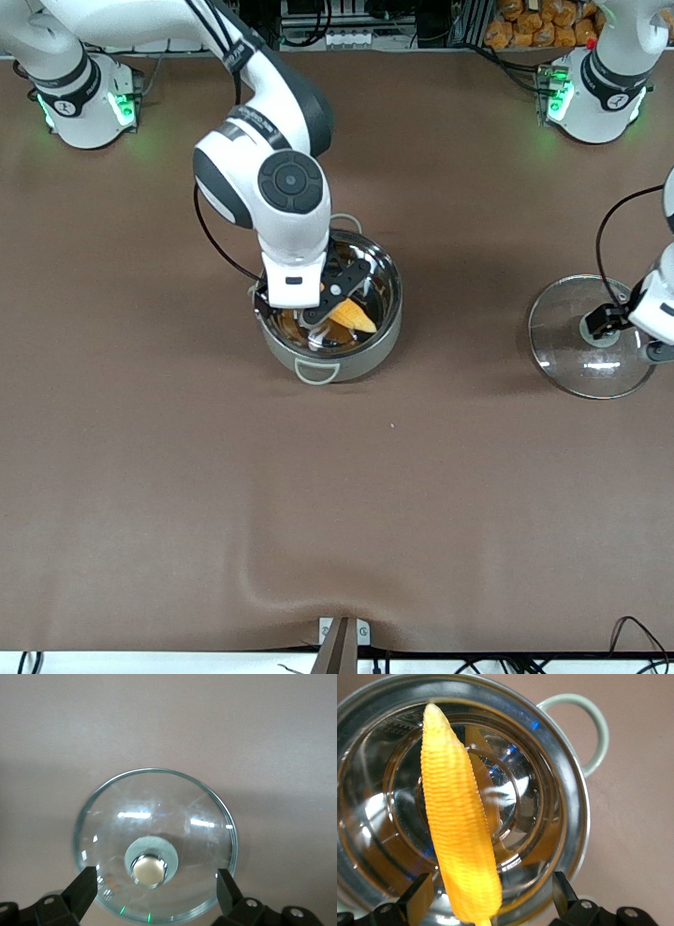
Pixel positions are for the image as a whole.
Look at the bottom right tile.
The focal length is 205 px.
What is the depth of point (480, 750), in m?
0.249
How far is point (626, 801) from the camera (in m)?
0.295
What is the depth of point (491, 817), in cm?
27.0
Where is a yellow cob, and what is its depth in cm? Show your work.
Pixel: (459, 826)
Opposite edges: (428, 822), (483, 808)
Size in pixels = sqrt((483 - 428)**2 + (822 - 808)**2) = 57 px
Physical size ~ 5.4 cm
Depth = focal length * physical size / size in pixels = 205 * 5.4 / 57 = 19.4 cm
